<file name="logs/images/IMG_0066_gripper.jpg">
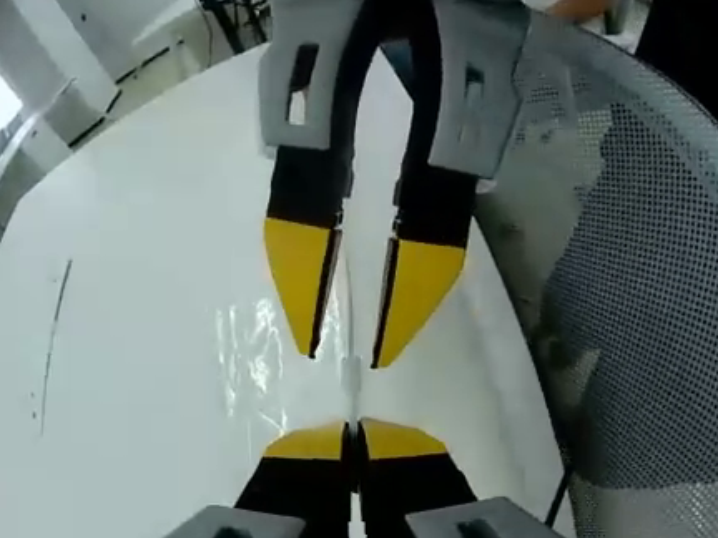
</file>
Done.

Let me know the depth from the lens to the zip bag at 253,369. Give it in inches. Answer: Approx. 10.8 in.
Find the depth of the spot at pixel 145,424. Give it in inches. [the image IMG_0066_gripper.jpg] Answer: Approx. 10.6 in.
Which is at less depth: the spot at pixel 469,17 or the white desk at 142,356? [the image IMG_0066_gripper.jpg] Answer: The spot at pixel 469,17.
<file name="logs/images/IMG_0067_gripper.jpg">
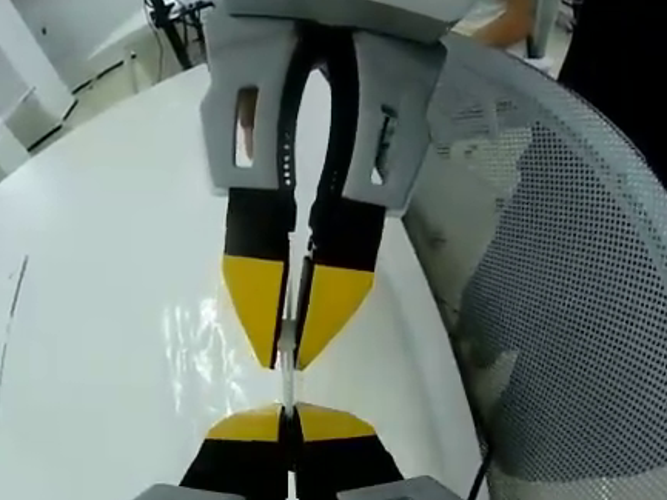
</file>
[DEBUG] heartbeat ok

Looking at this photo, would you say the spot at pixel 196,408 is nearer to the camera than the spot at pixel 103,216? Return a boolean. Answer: True
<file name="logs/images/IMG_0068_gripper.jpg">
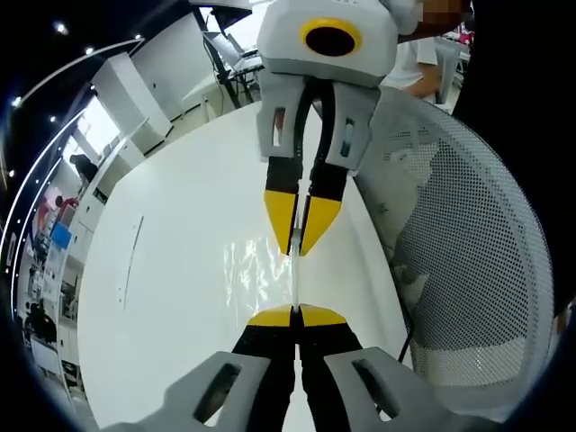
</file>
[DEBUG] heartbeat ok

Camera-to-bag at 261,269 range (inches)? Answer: Approx. 10.7 in.
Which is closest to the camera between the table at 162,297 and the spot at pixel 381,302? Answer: The spot at pixel 381,302.
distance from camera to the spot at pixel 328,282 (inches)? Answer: Approx. 9.3 in.
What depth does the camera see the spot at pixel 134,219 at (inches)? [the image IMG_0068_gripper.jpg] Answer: Approx. 18.5 in.
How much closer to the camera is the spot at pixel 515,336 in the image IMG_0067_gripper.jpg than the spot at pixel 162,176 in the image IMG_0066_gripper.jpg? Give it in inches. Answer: 10.4 in.
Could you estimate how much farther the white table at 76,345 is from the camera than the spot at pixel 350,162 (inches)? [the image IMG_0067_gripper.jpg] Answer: Approx. 6.7 in.
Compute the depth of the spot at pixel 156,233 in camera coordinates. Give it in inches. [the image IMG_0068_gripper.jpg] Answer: Approx. 15.3 in.
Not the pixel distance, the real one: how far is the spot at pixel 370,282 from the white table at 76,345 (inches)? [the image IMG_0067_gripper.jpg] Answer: Approx. 14.1 in.
